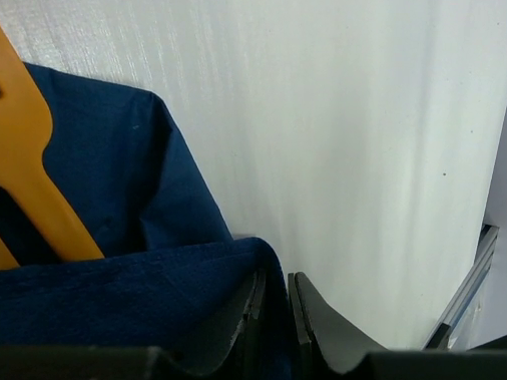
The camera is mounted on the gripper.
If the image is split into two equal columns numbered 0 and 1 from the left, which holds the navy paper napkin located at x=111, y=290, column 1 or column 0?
Column 0

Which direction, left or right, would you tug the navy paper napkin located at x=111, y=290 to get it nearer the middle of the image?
Right

